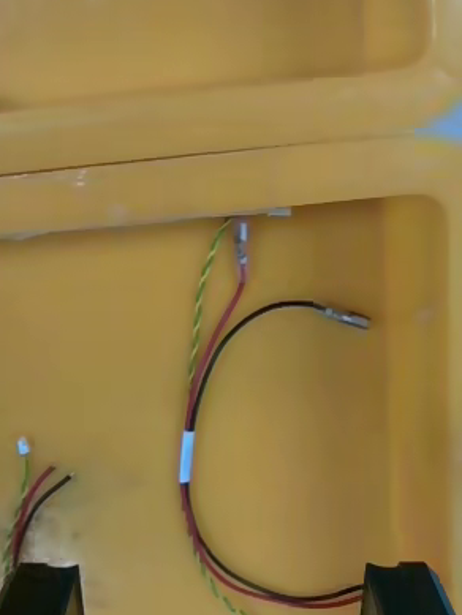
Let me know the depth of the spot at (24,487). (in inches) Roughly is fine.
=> Depth: 10 in.
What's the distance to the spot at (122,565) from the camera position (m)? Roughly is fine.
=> The depth is 0.27 m.
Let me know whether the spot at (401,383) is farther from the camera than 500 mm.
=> no
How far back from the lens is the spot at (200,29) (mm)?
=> The spot at (200,29) sits about 206 mm away.
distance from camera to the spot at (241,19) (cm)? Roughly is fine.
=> 20 cm, roughly.
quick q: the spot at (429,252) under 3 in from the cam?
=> no
